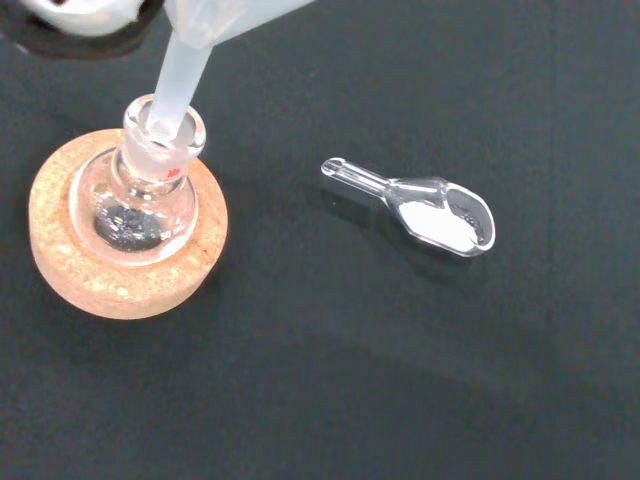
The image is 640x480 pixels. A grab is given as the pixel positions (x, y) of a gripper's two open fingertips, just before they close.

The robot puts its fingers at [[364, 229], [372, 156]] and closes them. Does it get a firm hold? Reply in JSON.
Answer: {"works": true}

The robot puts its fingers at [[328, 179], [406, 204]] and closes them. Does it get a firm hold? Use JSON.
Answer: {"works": false, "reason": "too_narrow"}

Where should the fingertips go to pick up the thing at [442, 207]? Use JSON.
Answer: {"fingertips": [[362, 221], [382, 159]]}

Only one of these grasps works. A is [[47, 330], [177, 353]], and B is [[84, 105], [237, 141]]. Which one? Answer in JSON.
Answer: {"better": "B", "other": "slips"}

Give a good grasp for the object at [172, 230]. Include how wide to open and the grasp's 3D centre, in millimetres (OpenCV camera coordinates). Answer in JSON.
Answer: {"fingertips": [[80, 105], [238, 164]], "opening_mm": 54, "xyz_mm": [-55, -36, 209]}

